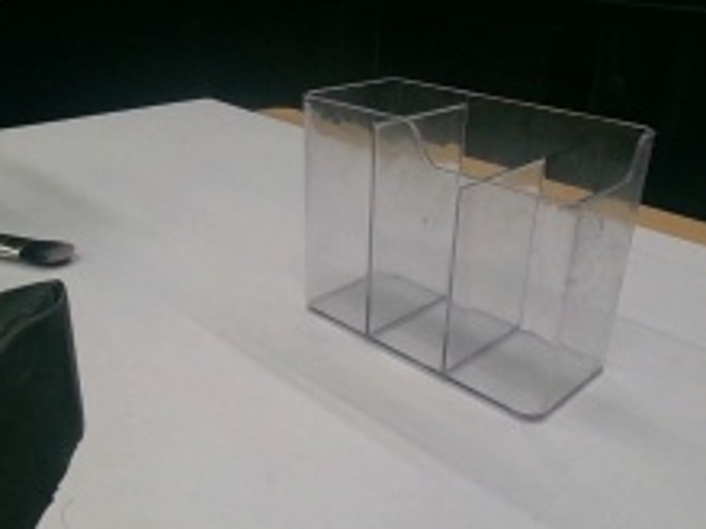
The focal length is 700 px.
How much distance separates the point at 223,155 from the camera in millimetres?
565

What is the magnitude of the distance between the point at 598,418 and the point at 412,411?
70mm

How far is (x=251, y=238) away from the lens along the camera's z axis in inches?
16.05

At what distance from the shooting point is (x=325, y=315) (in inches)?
12.76

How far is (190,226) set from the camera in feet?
1.397

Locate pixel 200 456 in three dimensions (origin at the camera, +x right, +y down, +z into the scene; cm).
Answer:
(-5.2, 6.5, 23.7)

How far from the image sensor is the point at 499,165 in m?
0.295

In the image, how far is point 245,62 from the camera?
1435 mm

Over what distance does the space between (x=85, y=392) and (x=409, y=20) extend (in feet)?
4.737

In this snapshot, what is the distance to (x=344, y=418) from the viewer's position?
0.258m

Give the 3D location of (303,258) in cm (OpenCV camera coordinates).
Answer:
(-2.8, -0.4, 38.7)

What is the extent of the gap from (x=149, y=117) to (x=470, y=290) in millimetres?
508

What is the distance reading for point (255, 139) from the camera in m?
0.608

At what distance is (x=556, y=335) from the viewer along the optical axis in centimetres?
24.1

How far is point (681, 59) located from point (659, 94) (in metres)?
0.112

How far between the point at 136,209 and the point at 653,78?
6.234 ft

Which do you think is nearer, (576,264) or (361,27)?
(576,264)

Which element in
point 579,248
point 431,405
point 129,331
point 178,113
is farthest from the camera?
point 178,113

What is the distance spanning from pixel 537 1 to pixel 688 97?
908 millimetres

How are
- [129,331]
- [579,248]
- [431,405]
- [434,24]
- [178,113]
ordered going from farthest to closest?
[434,24], [178,113], [129,331], [431,405], [579,248]

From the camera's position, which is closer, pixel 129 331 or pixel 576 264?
pixel 576 264

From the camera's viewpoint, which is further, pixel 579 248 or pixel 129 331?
pixel 129 331

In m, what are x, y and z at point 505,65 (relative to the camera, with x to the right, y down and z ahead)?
(0.346, -0.454, 1.581)
